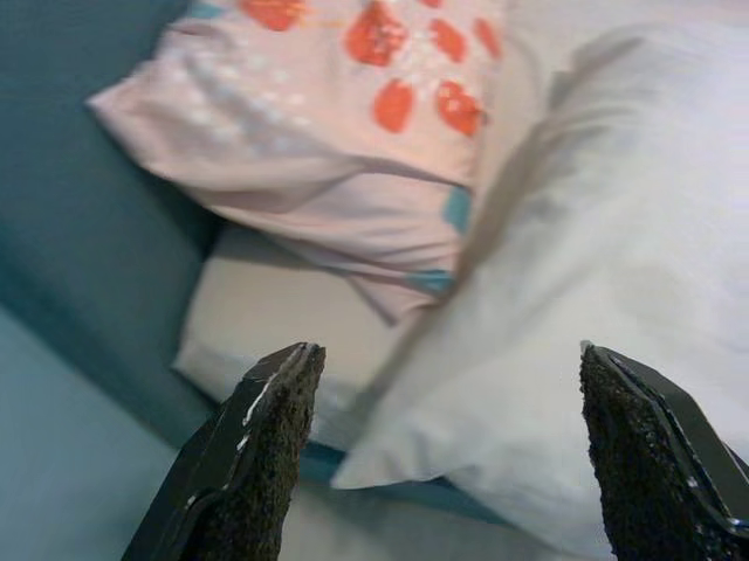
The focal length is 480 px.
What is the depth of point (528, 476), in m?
0.272
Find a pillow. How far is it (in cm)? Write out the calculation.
Pixel: (321, 123)
Edge pixels: (136, 159), (475, 159)
Apparent size = 475 - 136 = 339 px
Actual size ≈ 31.5 cm
Depth = focal length · actual size / apparent size = 480 · 31.5 / 339 = 44.6 cm
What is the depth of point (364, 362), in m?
0.455
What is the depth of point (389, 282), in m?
0.477
